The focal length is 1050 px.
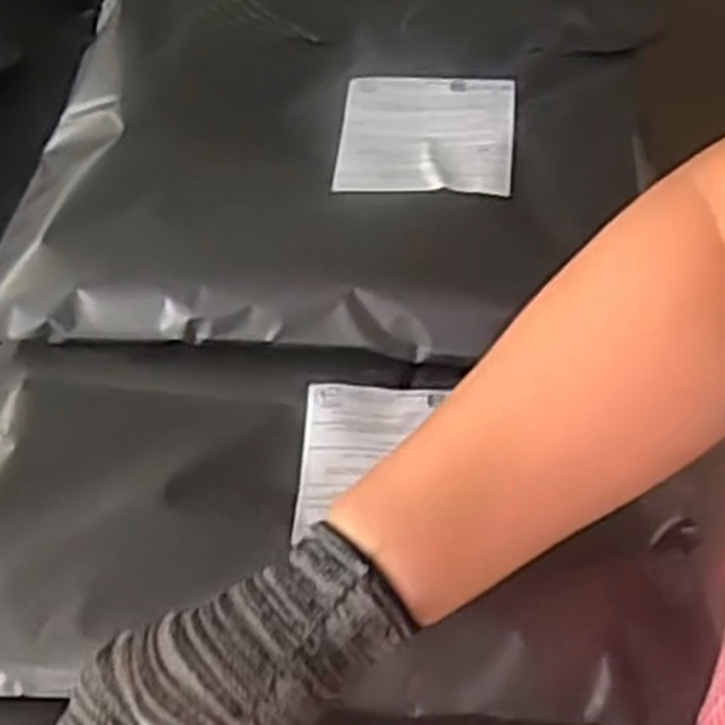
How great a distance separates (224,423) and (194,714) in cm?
19.5

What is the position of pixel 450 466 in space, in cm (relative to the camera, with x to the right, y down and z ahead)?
(3.2, 3.7, 37.8)

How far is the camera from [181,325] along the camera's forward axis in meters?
0.560

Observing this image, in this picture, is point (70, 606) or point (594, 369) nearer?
point (594, 369)

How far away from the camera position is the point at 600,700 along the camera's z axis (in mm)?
454

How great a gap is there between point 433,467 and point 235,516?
0.150 metres

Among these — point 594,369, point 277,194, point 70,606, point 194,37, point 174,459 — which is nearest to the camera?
point 594,369

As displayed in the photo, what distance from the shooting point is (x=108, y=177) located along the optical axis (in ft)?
1.935

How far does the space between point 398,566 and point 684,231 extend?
163mm

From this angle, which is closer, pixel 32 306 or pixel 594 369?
pixel 594 369

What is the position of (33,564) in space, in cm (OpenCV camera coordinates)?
(-15.0, 9.2, 48.8)

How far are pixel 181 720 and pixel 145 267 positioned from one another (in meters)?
0.258

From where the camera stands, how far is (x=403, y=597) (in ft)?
1.287

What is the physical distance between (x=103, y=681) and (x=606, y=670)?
0.212m

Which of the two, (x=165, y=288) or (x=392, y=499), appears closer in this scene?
(x=392, y=499)

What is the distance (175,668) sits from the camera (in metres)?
0.374

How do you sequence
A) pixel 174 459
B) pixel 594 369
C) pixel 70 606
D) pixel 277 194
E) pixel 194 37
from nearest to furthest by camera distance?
pixel 594 369
pixel 70 606
pixel 174 459
pixel 277 194
pixel 194 37

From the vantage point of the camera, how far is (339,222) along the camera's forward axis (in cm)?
57.5

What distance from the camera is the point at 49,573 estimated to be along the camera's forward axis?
484 mm

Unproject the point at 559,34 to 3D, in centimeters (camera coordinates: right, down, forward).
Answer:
(12.8, -21.4, 67.4)

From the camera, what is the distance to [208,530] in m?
0.493

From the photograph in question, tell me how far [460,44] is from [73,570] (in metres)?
0.400

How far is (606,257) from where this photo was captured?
0.397 meters
